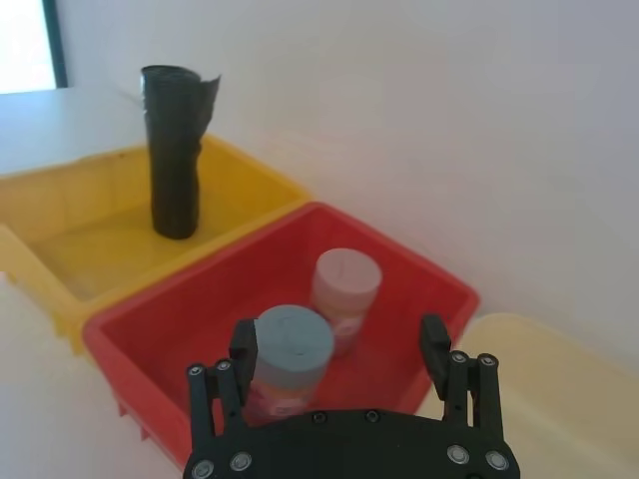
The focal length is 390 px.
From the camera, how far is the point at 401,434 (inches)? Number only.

4.2

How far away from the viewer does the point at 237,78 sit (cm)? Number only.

44.4

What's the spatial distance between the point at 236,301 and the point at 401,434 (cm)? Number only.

25.9

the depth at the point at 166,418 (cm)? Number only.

20.5

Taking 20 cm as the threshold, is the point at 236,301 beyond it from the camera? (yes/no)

Yes

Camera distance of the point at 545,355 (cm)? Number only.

31.8

